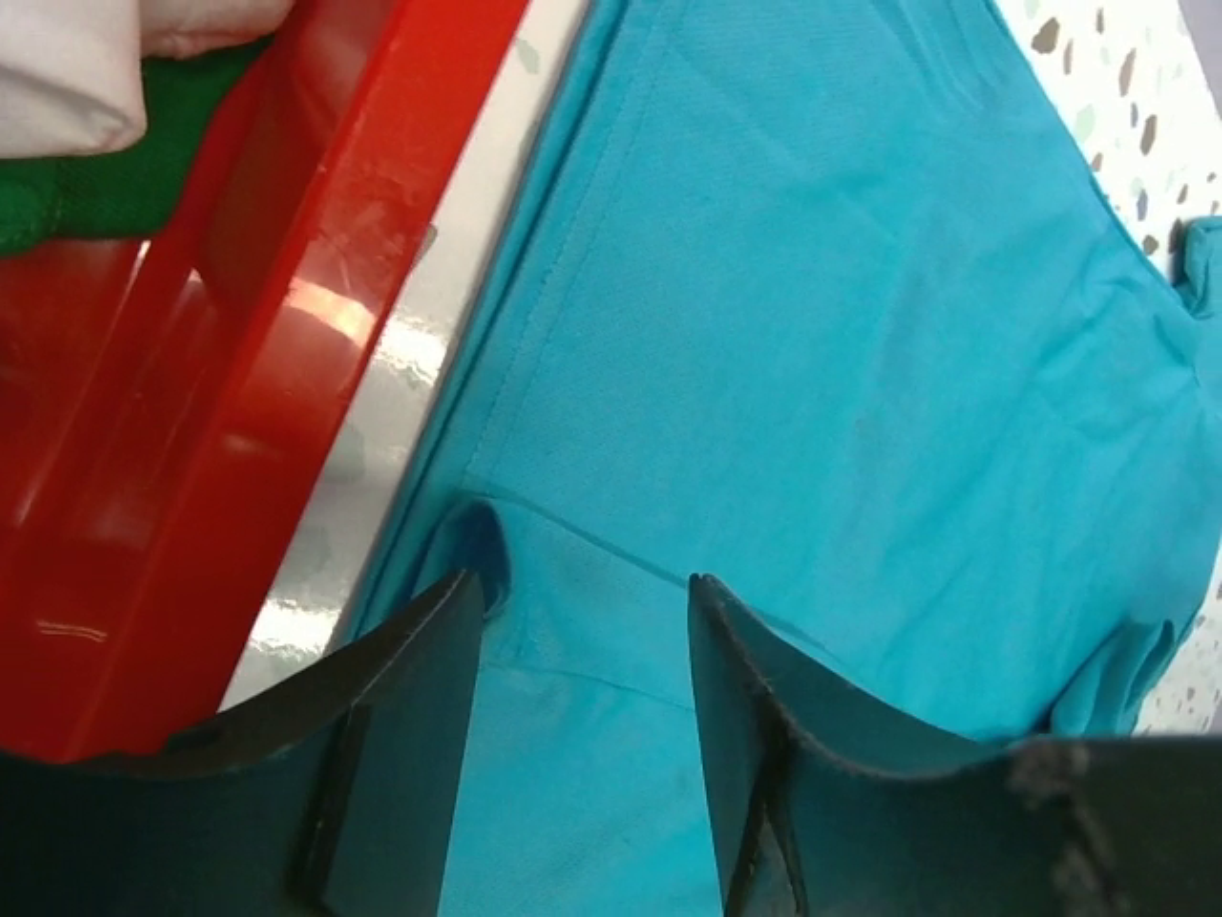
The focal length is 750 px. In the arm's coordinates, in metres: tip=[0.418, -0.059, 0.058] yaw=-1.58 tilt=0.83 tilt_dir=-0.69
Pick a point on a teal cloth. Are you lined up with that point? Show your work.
Teal cloth: at (825, 339)
Where the gripper would land if lowered straight down: (485, 529)
Gap right in the picture ≈ 0.127 m
Gap up in the picture ≈ 0.042 m
Picture right, in the arm's axes = (cos(yaw), sin(yaw)) = (cos(-1.58), sin(-1.58)) = (-0.009, -1.000)
Picture up, in the arm's axes = (-sin(yaw), cos(yaw)) = (1.000, -0.009)
Move = gap right × picture right + gap up × picture up = 0.127 × (-0.009, -1.000) + 0.042 × (1.000, -0.009) = (0.041, -0.127) m
Target = tip + move = (0.418, -0.059) + (0.041, -0.127) = (0.459, -0.186) m
Distance to move = √(0.041² + (-0.127)²) = 0.133 m
Lined up (within 0.02 m)? 0.133 ≥ 0.02, so no
